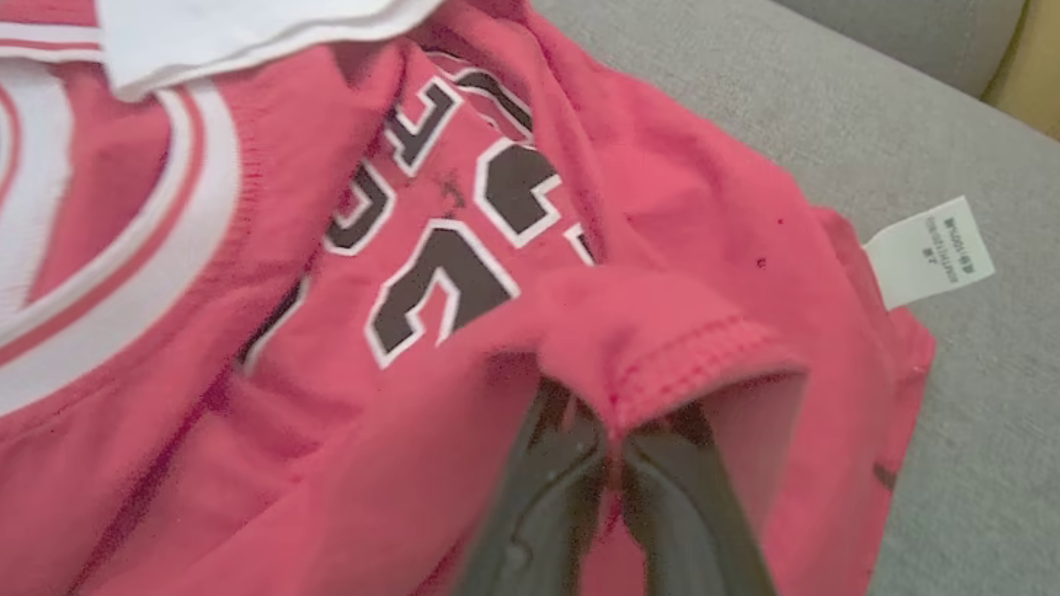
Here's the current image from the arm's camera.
Input: teleop here, will the small white label at 931,253 fit between the pads at 5 cm open?
Output: Yes
Input: What depth would a depth sensor at the camera report for the small white label at 931,253?
Output: ~20.5 cm
